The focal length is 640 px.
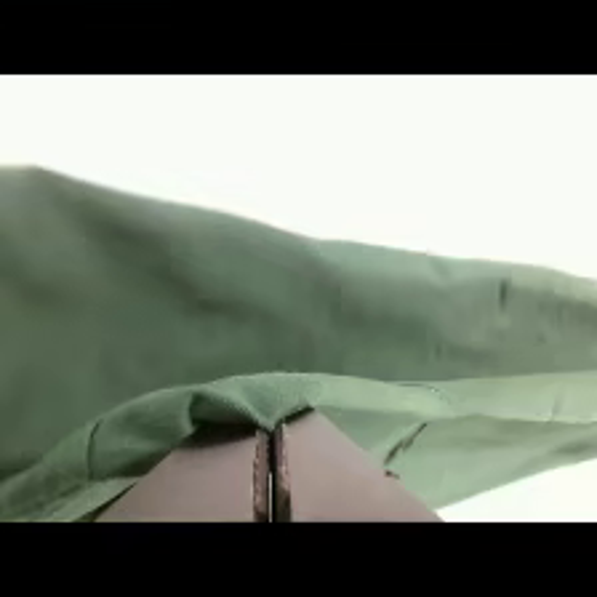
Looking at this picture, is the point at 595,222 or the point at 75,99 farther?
the point at 595,222

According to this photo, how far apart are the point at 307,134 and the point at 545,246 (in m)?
0.225

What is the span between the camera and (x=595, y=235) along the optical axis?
44.5 centimetres

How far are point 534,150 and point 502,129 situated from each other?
0.039 metres

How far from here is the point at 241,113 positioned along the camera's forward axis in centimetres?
23.1

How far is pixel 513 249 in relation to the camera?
0.386 meters

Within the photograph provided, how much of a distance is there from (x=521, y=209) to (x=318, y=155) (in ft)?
0.571

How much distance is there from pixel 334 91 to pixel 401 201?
75mm

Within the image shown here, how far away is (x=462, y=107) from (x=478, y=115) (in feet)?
0.050

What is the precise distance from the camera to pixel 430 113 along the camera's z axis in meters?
0.301

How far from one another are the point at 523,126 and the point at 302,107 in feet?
0.553

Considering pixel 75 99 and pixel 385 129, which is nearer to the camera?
pixel 75 99

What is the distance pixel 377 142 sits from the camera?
283 millimetres

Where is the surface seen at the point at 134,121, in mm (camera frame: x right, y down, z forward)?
(-46, -60, 205)

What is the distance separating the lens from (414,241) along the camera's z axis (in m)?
0.320

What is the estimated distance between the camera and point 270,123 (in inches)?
9.51

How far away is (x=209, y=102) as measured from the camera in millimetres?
221

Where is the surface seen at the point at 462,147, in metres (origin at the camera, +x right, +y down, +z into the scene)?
(0.094, -0.082, 0.326)

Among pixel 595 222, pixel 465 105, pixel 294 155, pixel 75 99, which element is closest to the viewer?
pixel 75 99

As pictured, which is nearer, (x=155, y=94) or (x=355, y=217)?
(x=155, y=94)

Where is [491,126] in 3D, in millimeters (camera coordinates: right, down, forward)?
(112, -96, 337)

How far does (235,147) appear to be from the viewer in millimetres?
234

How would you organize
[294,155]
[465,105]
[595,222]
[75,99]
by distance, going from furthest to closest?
[595,222] > [465,105] > [294,155] > [75,99]
